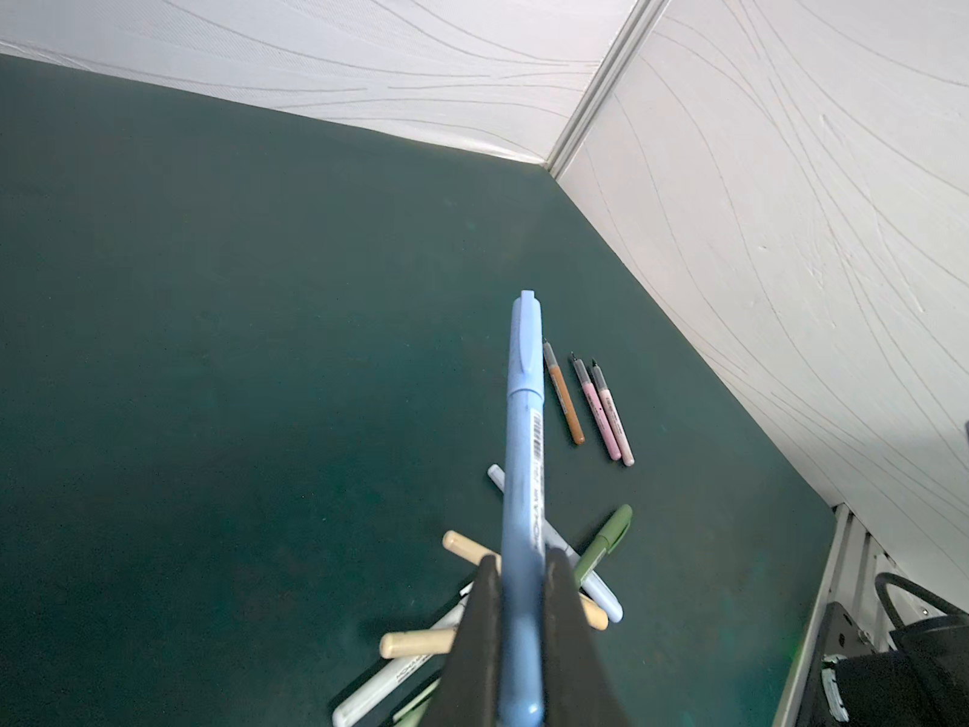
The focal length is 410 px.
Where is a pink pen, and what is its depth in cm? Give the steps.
Location: (579, 367)
Endpoints: (575, 357), (617, 459)
Size in the image = sqrt((617 - 575)**2 + (459 - 357)**2) = 110 px
Physical size ~ 11.4 cm
Distance = focal length * physical size / size in the image = 410 * 11.4 / 110 = 42.5 cm
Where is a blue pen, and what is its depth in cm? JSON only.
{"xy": [522, 549], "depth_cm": 9.4}
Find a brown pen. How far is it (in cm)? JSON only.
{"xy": [571, 412], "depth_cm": 40.3}
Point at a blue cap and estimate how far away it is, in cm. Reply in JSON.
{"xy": [527, 377], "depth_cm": 13.0}
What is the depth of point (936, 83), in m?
0.47
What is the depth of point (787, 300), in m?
0.60
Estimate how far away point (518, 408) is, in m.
0.12
